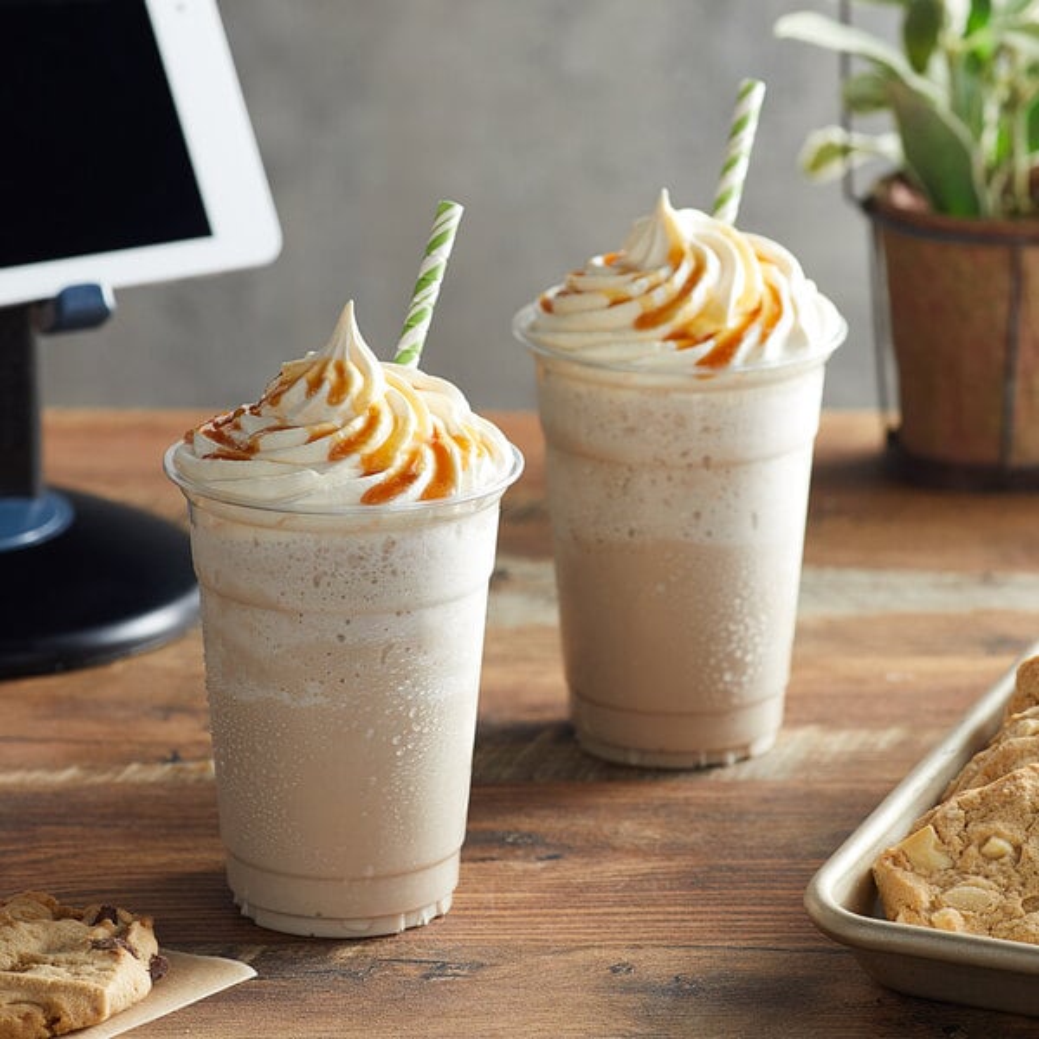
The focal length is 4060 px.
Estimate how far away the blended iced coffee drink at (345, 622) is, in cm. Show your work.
Endpoints: (344, 307), (436, 920)
Actual span ≈ 15.9 cm
Apparent span = √((436 − 344)² + (920 − 307)²) = 620 px
Depth = focal length × actual span / apparent span = 4060 × 15.9 / 620 = 104.1 cm
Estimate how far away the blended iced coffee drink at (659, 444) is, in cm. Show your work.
Endpoints: (698, 209), (608, 759)
Actual span ≈ 15.7 cm
Apparent span = √((698 − 608)² + (759 − 209)²) = 557 px
Depth = focal length × actual span / apparent span = 4060 × 15.7 / 557 = 114.4 cm
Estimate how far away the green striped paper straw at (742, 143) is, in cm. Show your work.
Endpoints: (754, 79), (722, 222)
Actual span ≈ 4.1 cm
Apparent span = √((754 − 722)² + (222 − 79)²) = 147 px
Depth = focal length × actual span / apparent span = 4060 × 4.1 / 147 = 113.2 cm
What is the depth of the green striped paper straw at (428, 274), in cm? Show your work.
Endpoints: (452, 201), (404, 366)
Actual span ≈ 4.5 cm
Apparent span = √((452 − 404)² + (366 − 201)²) = 172 px
Depth = focal length × actual span / apparent span = 4060 × 4.5 / 172 = 106.2 cm
